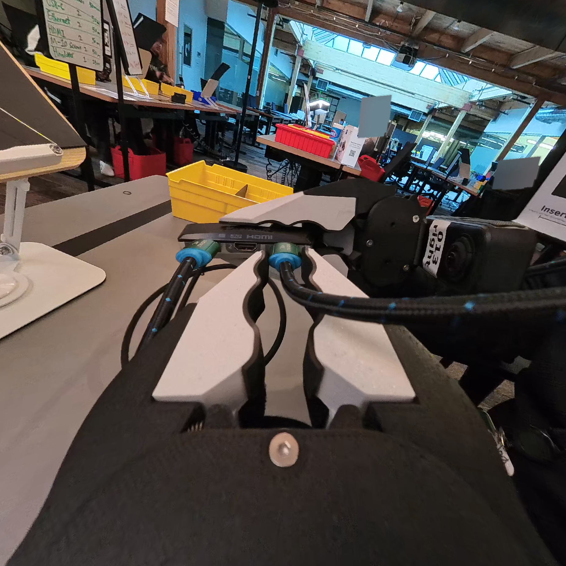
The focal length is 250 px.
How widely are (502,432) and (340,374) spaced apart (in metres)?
0.343

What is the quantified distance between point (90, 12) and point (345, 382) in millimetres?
1543

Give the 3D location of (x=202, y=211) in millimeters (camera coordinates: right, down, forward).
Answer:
(-195, -175, 592)

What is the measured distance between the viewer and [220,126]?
4120 mm

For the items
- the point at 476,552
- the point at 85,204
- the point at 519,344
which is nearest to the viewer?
the point at 476,552

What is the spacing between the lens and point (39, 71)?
5.801 ft

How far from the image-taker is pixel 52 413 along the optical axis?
241mm

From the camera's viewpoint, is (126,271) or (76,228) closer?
(126,271)

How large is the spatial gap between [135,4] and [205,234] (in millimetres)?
7371

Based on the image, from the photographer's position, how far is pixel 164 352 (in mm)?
75

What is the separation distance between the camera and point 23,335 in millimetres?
292

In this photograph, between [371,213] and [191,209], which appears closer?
[371,213]

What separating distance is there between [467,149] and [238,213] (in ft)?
16.687

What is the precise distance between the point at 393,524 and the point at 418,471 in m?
0.010

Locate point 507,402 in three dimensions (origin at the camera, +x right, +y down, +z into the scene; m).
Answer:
(0.292, 0.154, 0.319)

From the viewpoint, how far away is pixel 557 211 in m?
0.522

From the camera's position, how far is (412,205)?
0.187 meters

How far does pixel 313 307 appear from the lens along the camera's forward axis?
3.49 inches

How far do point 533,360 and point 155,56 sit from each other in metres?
4.366

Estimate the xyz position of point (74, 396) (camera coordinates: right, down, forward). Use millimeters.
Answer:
(-214, 116, 257)

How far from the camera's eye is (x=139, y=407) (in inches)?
2.41

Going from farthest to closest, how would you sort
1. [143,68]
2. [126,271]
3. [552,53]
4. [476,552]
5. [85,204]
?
[552,53]
[143,68]
[85,204]
[126,271]
[476,552]
